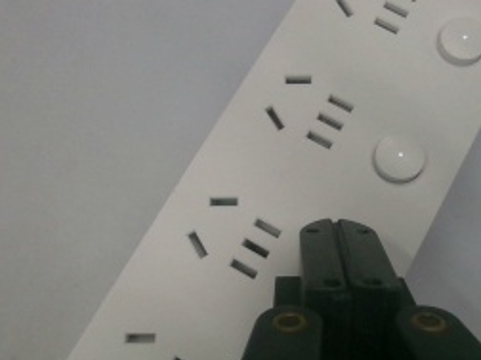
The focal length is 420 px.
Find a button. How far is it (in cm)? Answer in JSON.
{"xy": [399, 159], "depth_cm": 11.5}
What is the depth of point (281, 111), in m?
0.119
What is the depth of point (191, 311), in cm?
10.9
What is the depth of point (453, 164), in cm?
11.7
